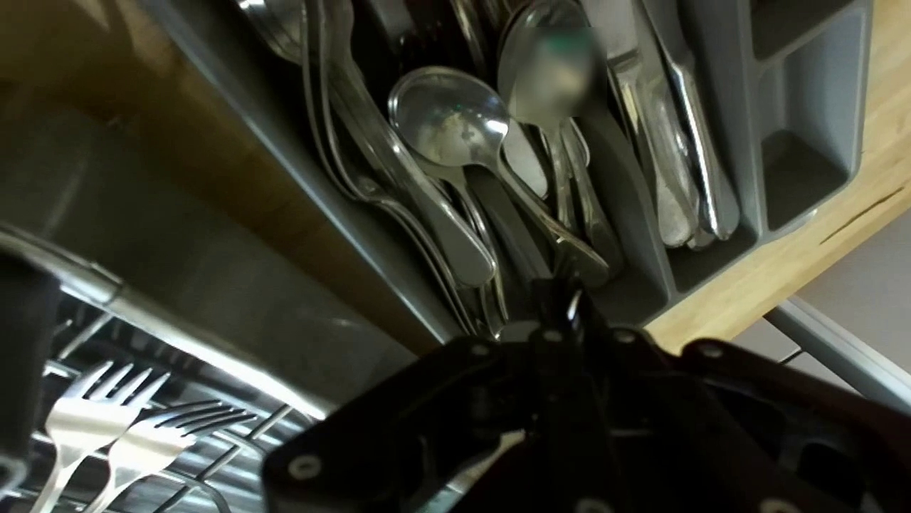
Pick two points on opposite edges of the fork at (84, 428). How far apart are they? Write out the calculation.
Physical size ≈ 2.6 cm
Endpoints: (55, 402), (103, 446)
Apparent size = √((103 - 55)² + (446 - 402)²) = 65 px
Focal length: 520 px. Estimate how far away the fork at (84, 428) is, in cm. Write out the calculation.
Distance = focal length × physical size / apparent size = 520 × 2.6 / 65 = 20.8 cm
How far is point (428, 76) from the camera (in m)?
0.191
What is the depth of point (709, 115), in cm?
26.5
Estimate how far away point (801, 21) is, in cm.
24.3
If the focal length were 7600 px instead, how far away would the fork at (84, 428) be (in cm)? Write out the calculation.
Distance = focal length × physical size / apparent size = 7600 × 2.6 / 65 = 304.0 cm
